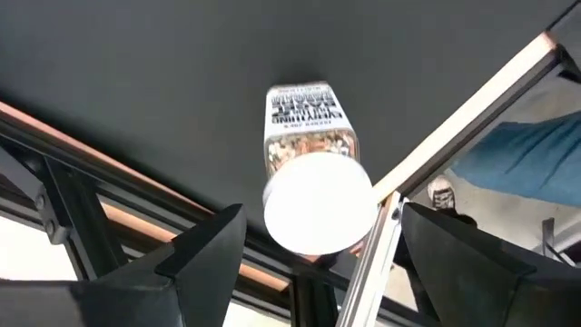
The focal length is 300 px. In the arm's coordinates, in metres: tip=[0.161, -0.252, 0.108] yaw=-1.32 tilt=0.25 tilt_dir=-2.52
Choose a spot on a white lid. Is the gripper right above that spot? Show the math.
White lid: pixel (317, 202)
Going straight down, the gripper lands at: (317, 206)
Error right in the picture ~ -0.001 m
Error up in the picture ~ 0.001 m
Picture right, in the arm's axes = (cos(yaw), sin(yaw)) = (cos(-1.32), sin(-1.32)) = (0.248, -0.969)
Picture up, in the arm's axes = (-sin(yaw), cos(yaw)) = (0.969, 0.248)
Move = error right * picture right + error up * picture up = -0.001 * (0.248, -0.969) + 0.001 * (0.969, 0.248) = (0.001, 0.001) m
New position = tip + move = (0.161, -0.252) + (0.001, 0.001) = (0.162, -0.251) m
Length of the move = sqrt(0.001**2 + 0.001**2) = 0.001 m
Lined up (within 0.02 m)? 0.001 < 0.02, so yes
